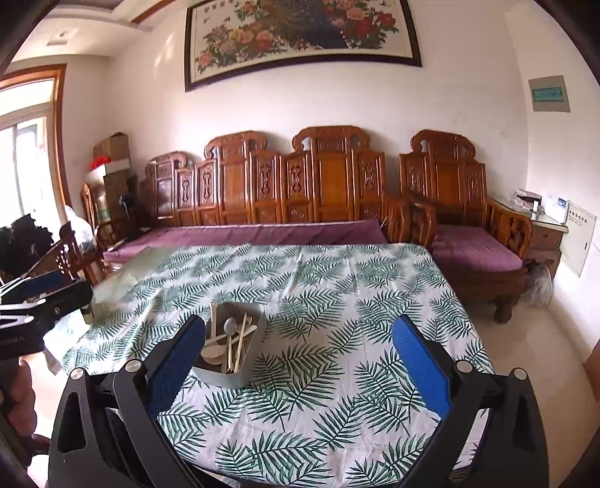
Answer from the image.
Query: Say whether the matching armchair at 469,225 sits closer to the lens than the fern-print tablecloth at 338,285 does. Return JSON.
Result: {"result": false}
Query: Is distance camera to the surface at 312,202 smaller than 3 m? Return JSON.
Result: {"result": true}
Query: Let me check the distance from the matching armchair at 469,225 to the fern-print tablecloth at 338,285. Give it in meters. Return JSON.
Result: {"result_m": 1.30}
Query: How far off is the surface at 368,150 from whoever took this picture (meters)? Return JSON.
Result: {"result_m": 1.37}
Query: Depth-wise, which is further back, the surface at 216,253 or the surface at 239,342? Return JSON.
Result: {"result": "surface at 216,253"}
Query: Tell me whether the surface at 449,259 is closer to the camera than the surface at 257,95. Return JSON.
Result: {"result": true}
